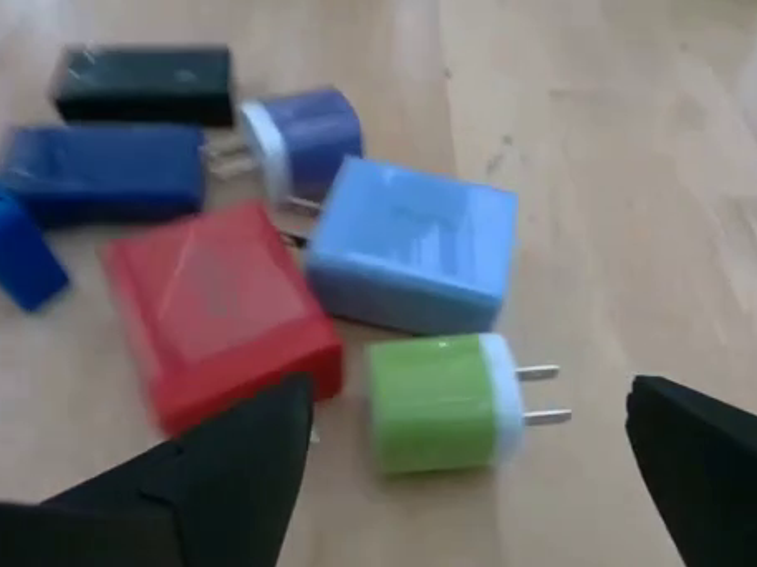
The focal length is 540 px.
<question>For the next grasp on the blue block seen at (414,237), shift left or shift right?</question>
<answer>left</answer>
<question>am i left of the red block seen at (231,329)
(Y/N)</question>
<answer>N</answer>
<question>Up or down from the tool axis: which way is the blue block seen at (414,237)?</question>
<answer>up</answer>
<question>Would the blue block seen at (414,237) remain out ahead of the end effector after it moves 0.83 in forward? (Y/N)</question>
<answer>Y</answer>
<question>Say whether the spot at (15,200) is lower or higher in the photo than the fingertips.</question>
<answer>higher</answer>
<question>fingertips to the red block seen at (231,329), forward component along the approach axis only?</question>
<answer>2.1 cm</answer>
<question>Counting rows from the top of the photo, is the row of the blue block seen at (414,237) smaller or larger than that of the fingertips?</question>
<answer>smaller</answer>
